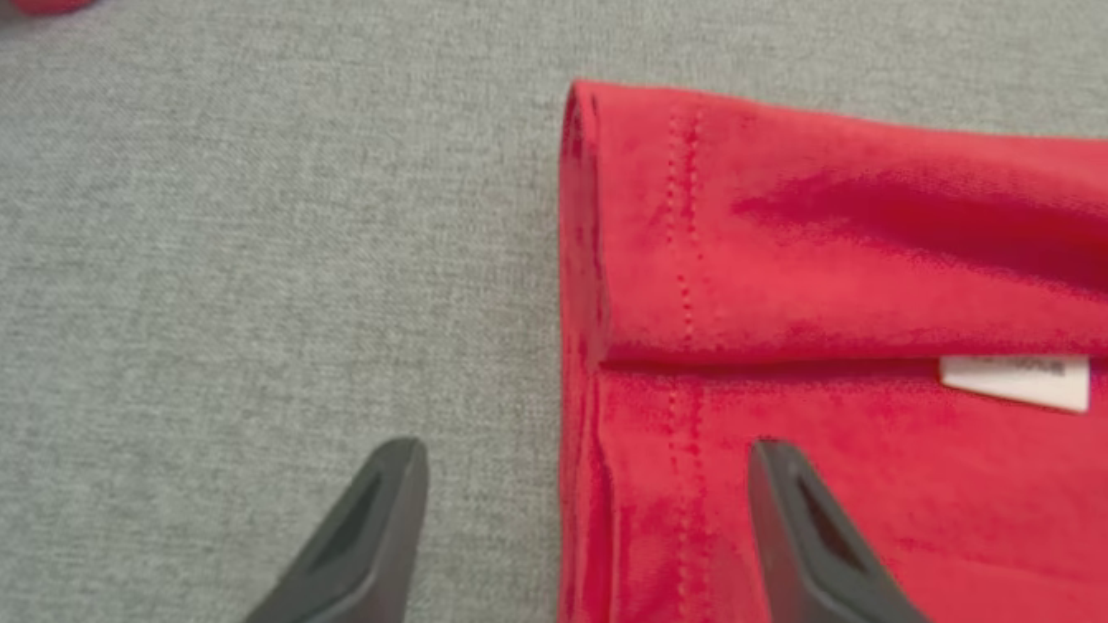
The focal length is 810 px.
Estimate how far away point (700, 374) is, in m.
0.130
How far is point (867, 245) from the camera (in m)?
0.132
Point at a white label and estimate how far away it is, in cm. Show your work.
Location: (1021, 377)
Edge pixels: (943, 384), (1089, 384)
Size in pixels = 1089 - 943 = 146 px
True size ≈ 2.6 cm
Distance from the camera = focal length * true size / size in pixels = 810 * 2.6 / 146 = 14.4 cm
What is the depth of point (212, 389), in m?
0.129
